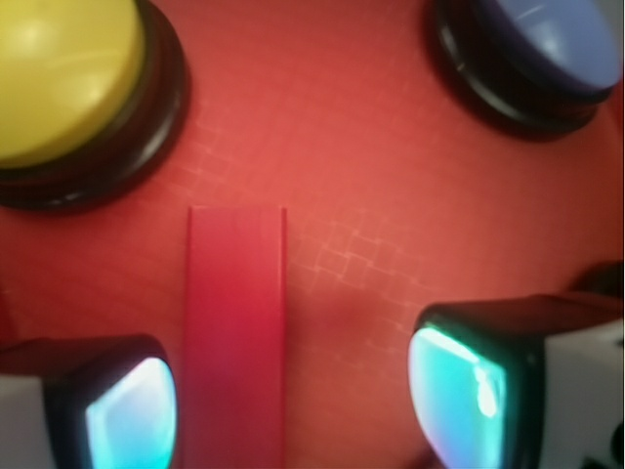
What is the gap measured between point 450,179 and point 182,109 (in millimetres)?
100

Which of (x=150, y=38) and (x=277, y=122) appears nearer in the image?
(x=150, y=38)

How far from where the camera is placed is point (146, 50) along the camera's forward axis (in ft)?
0.29

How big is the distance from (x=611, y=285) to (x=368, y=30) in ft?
0.44

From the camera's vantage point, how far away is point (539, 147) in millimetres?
127

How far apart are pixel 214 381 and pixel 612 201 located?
177mm

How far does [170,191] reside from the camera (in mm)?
108

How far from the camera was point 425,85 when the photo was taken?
125 mm

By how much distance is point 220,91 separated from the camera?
0.11 metres

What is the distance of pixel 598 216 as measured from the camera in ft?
0.41

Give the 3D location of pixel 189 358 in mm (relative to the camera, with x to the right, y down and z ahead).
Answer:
(-30, 33, 88)

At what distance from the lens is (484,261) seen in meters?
0.12

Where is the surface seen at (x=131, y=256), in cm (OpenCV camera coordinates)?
(-5.4, 0.6, 10.4)

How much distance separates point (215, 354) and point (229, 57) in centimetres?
10.2

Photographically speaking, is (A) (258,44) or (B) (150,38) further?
(A) (258,44)

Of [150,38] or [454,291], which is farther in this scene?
[454,291]

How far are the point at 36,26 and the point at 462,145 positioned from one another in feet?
0.47

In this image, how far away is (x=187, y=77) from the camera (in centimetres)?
11.1

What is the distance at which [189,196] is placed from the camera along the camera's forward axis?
0.11 meters

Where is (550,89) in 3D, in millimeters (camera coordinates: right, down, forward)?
(85, -50, 100)
